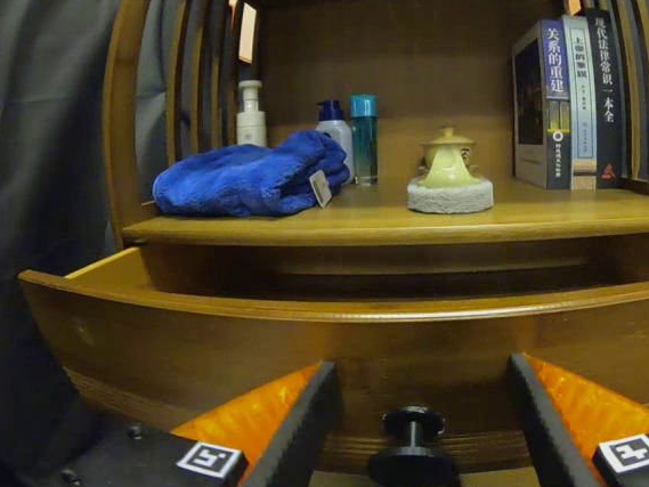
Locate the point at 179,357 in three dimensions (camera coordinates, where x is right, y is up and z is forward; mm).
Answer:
(-81, -69, 183)

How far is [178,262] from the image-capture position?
1.314 ft

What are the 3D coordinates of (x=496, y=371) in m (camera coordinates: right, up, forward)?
(0.071, -0.066, 0.142)

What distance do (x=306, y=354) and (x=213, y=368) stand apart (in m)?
0.06

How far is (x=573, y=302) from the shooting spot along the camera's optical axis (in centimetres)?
12.9

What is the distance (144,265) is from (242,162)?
16.3 cm

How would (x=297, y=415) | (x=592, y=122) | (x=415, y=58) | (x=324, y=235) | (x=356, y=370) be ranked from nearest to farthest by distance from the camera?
1. (x=297, y=415)
2. (x=356, y=370)
3. (x=324, y=235)
4. (x=592, y=122)
5. (x=415, y=58)

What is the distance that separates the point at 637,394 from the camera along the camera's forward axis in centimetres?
12.9

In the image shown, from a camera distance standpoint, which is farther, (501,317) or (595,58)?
(595,58)

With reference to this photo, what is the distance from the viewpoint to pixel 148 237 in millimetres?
342

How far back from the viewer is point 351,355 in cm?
15.5

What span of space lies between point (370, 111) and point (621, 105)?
35.8cm

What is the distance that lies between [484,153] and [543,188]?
0.20 m

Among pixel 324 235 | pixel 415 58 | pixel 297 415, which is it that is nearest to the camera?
pixel 297 415

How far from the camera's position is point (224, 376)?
0.18 m

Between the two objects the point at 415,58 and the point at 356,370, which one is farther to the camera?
the point at 415,58

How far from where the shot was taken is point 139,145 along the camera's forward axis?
105.0 cm

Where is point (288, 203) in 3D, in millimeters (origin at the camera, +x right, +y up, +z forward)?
(-35, 42, 350)

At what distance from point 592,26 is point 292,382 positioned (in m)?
0.54

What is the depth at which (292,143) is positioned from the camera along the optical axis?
1.275 ft

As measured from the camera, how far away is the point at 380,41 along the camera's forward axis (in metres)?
0.56

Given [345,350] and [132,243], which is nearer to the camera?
[345,350]

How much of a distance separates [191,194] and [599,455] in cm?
37.9
